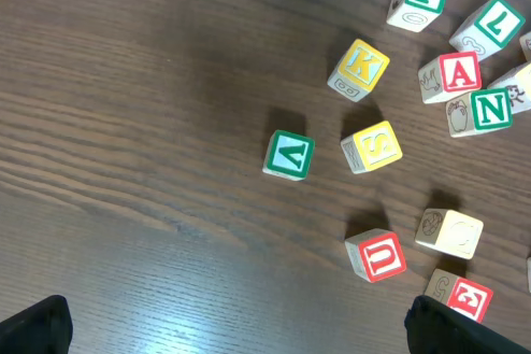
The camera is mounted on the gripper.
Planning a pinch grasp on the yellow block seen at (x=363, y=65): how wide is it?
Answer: Best guess: 30 millimetres.
